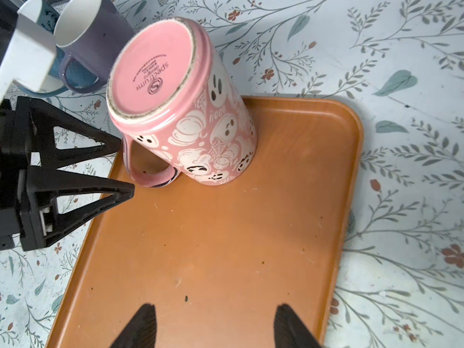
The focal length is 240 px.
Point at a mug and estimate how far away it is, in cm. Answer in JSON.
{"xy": [177, 108], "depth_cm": 14.6}
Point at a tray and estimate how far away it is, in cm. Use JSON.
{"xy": [217, 253], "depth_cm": 22.6}
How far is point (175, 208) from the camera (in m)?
0.260
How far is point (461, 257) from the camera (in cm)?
15.9
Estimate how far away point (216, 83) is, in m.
0.156
